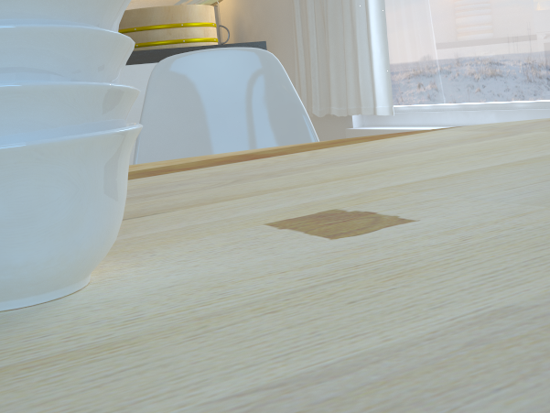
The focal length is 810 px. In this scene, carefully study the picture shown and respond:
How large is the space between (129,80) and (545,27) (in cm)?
159

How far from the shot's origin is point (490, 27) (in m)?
3.20

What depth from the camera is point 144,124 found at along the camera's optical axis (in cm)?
158

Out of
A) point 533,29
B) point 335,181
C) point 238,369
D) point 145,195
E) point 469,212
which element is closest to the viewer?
point 238,369

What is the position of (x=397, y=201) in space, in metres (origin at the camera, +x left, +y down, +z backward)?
(-0.09, 0.00, -0.60)

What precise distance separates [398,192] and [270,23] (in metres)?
4.02

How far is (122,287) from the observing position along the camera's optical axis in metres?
0.43

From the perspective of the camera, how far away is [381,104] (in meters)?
3.62

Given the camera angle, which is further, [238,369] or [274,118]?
[274,118]

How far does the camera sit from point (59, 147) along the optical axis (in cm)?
38

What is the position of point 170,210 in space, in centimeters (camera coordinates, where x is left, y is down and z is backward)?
(9, 0, -68)

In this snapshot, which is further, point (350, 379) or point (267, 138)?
point (267, 138)

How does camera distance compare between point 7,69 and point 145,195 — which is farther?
point 145,195

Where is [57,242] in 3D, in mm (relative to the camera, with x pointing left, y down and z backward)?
(104, 17, -393)

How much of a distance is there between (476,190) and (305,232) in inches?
6.3

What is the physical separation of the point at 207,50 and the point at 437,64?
2.09 metres

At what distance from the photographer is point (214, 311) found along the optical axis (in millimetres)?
365

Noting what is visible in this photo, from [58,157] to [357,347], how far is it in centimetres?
17

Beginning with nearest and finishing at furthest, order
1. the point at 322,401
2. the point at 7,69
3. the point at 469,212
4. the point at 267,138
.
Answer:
the point at 322,401
the point at 7,69
the point at 469,212
the point at 267,138

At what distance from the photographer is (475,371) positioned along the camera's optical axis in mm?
264

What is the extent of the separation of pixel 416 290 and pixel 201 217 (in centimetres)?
29

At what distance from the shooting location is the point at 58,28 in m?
0.37

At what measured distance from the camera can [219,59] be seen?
163 cm
